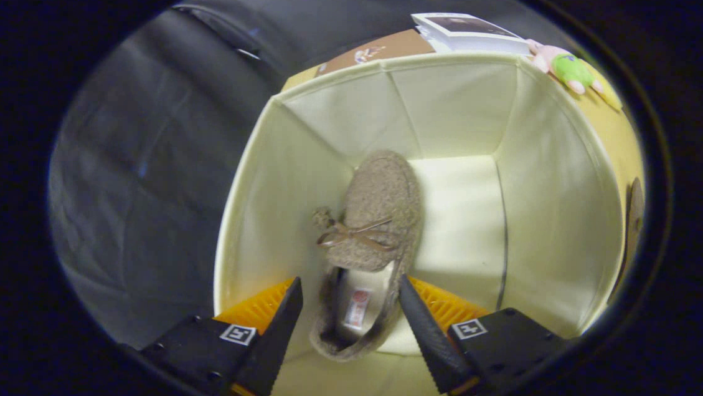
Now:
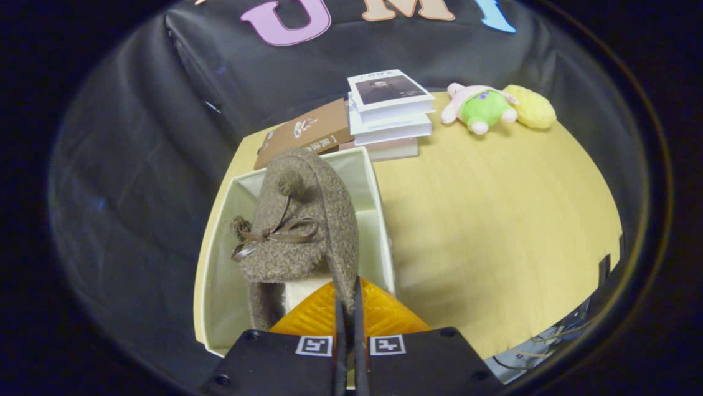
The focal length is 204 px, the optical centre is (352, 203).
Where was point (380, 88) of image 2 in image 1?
[460, 23]
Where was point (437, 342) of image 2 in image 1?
on the gripper
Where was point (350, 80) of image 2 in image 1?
[416, 15]
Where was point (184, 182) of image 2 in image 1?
[217, 133]
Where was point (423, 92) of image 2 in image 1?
[512, 35]
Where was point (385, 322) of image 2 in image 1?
on the gripper
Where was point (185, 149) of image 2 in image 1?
[218, 98]
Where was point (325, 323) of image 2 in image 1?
moved
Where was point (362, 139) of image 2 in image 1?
hidden
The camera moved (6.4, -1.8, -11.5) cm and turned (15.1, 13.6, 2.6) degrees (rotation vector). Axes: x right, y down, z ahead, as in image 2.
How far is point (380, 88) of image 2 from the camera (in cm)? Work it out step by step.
Same point in image 1: (460, 23)
Lens distortion: too large to triangulate
Depth by eye: about 43.9 cm
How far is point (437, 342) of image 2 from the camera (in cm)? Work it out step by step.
Same point in image 1: it moves with the camera, so can't triangulate
Depth by eye: about 6.0 cm
